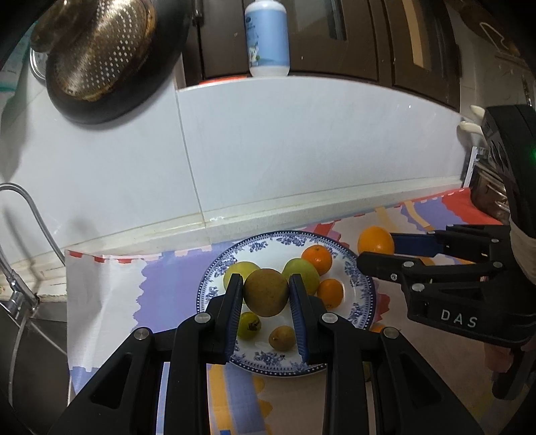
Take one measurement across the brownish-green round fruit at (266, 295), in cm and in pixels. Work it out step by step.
Physical span ≈ 2.8 cm
Endpoints: (266, 268), (266, 317)
Span in the image = 317 - 268 = 49 px
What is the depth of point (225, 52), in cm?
22.9
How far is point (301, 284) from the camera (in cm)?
10.7
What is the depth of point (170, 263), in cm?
29.4
